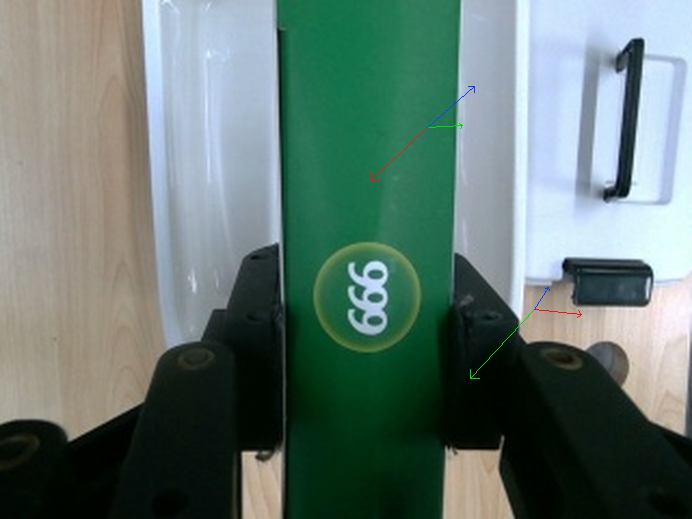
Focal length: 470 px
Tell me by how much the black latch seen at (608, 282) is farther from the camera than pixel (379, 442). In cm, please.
27.5 cm.
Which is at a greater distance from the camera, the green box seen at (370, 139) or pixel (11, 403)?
Pixel (11, 403).
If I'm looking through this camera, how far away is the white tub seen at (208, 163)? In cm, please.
32.7 cm.
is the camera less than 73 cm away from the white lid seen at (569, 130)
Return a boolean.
True
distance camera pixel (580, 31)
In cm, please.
34.7 cm.
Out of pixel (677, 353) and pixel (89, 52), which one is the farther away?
Pixel (677, 353).
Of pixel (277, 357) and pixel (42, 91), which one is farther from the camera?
Pixel (42, 91).
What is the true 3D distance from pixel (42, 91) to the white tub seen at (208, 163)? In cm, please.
11.9 cm.
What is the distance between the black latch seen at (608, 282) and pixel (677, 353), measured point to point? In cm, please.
13.3 cm.
